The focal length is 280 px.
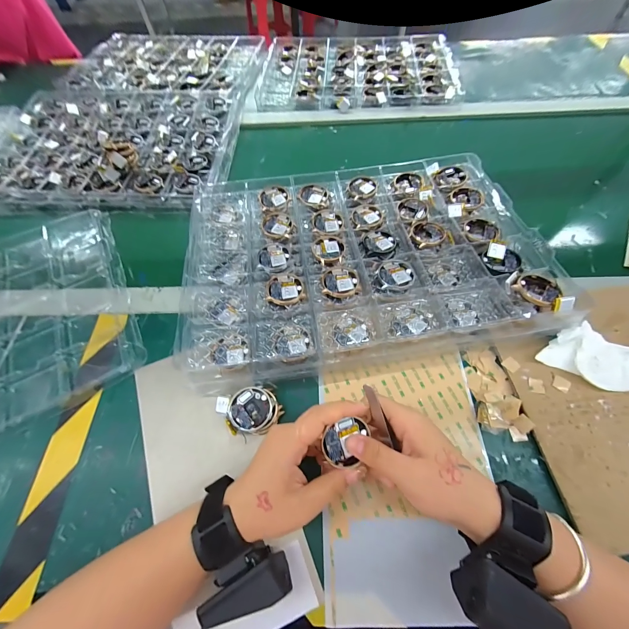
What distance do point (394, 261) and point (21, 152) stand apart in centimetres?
71.5

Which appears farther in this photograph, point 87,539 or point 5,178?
point 5,178

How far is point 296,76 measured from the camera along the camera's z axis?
65.4 cm

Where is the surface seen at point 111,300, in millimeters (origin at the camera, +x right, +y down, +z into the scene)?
(-275, -20, 383)

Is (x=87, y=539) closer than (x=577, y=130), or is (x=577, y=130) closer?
(x=87, y=539)

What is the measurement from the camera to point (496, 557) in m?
0.195

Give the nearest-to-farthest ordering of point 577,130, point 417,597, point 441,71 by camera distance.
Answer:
point 417,597, point 577,130, point 441,71

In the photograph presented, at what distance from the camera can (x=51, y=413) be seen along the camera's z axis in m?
0.321

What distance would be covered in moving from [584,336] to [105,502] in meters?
0.537

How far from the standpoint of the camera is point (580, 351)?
12.30 inches

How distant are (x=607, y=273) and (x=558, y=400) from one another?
22.8 centimetres

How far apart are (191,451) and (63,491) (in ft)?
0.426

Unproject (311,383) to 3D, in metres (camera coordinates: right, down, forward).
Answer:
(-0.004, 0.081, 0.331)

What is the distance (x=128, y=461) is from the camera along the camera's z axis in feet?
0.977

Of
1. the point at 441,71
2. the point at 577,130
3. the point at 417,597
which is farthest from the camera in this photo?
the point at 441,71

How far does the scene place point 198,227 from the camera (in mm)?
399

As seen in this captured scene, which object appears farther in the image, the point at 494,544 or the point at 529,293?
the point at 529,293

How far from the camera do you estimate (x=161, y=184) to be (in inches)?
18.87

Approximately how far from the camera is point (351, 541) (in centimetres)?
25.9

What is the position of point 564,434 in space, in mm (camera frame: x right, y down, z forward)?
(252, 121, 284)

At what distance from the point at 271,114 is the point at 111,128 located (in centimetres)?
31.6

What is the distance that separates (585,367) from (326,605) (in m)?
0.349

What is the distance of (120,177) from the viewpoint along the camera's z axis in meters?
0.488
